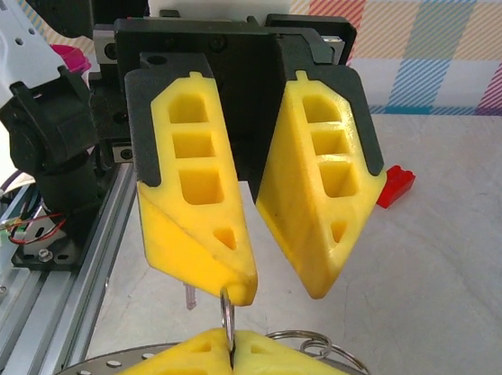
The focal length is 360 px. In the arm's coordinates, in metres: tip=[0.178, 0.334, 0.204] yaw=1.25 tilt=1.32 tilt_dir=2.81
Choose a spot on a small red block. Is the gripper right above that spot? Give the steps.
Small red block: at (399, 180)
Spot straight below the gripper: (232, 350)
Offset right in the image ~ 0.219 m
Offset up in the image ~ 0.313 m
Image right, in the arm's axes = (cos(yaw), sin(yaw)) = (cos(1.25), sin(1.25)) = (0.315, 0.949)
Image up, in the arm's axes = (-sin(yaw), cos(yaw)) = (-0.949, 0.315)
Move = offset right * image right + offset up * image up = 0.219 * (0.315, 0.949) + 0.313 * (-0.949, 0.315) = (-0.228, 0.306) m
New position = tip + move = (0.178, 0.334) + (-0.228, 0.306) = (-0.050, 0.640) m
Distance to move = sqrt((-0.228)**2 + 0.306**2) = 0.382 m
Lined up (within 0.02 m)? 0.382 >= 0.02, so no
